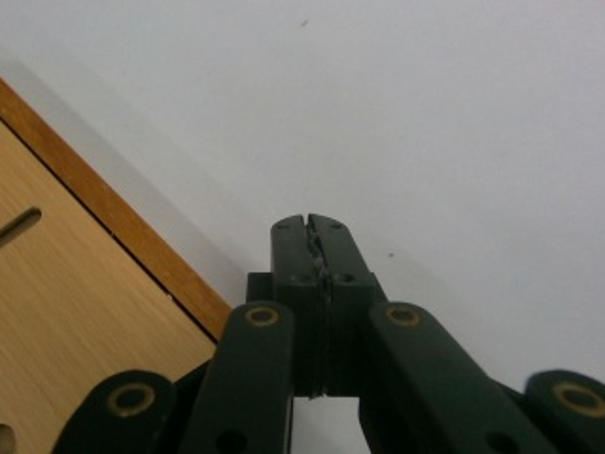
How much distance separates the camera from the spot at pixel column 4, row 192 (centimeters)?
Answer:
It's about 11.7 cm away.
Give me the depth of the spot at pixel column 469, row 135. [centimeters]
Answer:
I'd estimate 17.4 cm.
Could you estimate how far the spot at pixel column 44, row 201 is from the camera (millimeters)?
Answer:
The spot at pixel column 44, row 201 sits about 118 mm away.
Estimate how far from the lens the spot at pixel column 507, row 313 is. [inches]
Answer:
Close to 5.8 in.
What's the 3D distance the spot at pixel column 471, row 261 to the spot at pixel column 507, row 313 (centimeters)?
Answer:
About 2.1 cm apart.
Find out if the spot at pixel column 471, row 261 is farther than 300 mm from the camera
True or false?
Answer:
false
